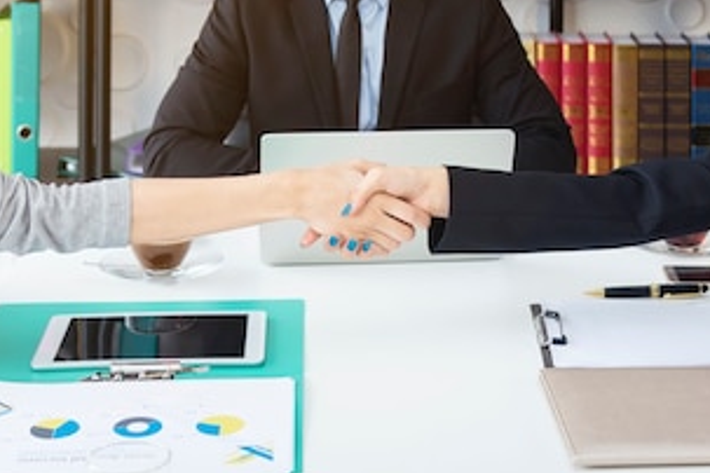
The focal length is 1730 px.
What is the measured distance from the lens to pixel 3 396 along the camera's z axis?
64.0 inches

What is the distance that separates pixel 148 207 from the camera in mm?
1862

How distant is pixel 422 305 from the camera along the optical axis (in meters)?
1.99

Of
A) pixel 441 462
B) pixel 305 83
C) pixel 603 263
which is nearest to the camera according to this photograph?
pixel 441 462

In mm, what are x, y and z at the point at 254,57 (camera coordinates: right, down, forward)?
(-175, -311, 2998)

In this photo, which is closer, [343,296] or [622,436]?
[622,436]

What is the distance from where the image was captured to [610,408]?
1540mm

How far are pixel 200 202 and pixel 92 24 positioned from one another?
1.95 meters

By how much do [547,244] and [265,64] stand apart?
1.09m

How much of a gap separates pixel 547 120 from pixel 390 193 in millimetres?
1040

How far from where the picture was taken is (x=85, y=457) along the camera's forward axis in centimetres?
145

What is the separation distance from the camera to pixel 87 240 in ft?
6.00

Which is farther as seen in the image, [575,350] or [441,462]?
[575,350]

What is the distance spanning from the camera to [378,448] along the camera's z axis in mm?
1479

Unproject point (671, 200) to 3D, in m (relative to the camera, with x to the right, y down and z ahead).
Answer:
(0.38, -0.04, 2.07)

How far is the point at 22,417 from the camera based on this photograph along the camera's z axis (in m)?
1.56

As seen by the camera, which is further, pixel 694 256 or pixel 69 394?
pixel 694 256

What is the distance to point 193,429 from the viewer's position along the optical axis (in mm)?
1511

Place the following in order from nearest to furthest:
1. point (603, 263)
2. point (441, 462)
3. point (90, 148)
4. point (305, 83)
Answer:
point (441, 462) → point (603, 263) → point (305, 83) → point (90, 148)

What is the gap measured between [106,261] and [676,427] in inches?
37.1

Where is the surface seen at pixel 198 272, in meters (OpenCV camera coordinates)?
(-0.19, 0.04, 2.14)

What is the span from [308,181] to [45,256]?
18.7 inches

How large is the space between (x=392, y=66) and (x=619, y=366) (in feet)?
4.63
